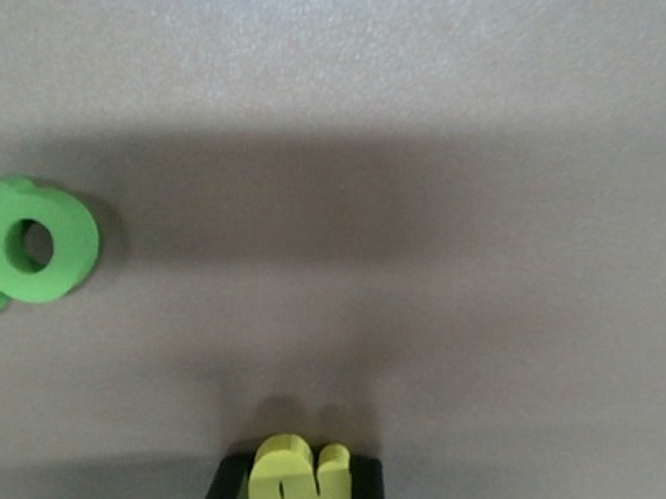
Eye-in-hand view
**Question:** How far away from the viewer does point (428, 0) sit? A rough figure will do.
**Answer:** approx. 5 in

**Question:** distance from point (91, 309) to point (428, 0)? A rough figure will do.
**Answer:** approx. 4 in

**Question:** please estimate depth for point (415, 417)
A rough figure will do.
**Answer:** approx. 6 in

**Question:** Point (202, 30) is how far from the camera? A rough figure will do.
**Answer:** approx. 5 in

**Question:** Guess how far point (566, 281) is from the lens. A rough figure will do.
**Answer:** approx. 6 in

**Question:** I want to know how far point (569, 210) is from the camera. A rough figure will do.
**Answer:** approx. 6 in

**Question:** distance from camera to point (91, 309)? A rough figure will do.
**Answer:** approx. 6 in

